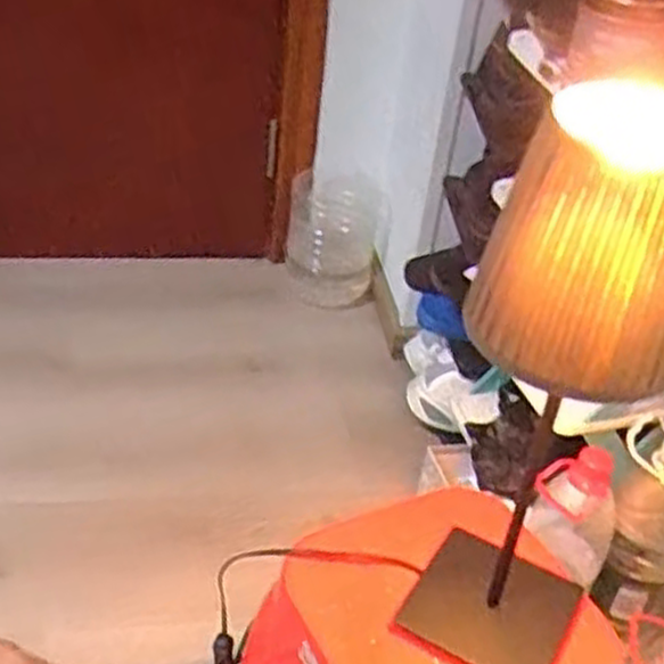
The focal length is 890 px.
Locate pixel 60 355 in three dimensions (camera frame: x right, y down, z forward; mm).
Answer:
(-412, 36, 1357)

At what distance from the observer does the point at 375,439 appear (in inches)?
49.78

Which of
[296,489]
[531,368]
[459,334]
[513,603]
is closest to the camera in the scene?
[531,368]

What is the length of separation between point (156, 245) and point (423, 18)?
1.915 feet

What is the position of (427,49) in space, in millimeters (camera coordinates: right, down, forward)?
(152, -449, 1430)

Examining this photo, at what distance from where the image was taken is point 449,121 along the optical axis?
1218mm

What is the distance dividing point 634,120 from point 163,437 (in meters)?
0.876

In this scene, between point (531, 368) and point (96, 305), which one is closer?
point (531, 368)

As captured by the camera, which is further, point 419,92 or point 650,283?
point 419,92

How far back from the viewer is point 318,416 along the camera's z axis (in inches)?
51.44

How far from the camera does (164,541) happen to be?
42.40 inches

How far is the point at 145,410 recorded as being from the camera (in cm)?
128.3

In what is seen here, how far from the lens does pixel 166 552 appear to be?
1061 millimetres

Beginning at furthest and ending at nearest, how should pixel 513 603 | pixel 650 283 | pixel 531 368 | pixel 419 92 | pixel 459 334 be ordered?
pixel 419 92, pixel 459 334, pixel 513 603, pixel 531 368, pixel 650 283

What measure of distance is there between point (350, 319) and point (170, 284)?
0.310 m

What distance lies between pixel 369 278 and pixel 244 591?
26.25 inches

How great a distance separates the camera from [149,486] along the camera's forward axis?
3.810ft

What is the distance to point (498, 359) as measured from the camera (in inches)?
22.25

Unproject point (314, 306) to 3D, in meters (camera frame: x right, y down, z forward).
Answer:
(-0.029, -0.042, 1.518)

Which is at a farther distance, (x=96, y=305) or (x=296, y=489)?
(x=96, y=305)

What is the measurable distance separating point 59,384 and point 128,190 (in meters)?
0.357

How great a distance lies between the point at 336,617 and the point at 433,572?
9.9cm

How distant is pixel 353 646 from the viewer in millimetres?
733
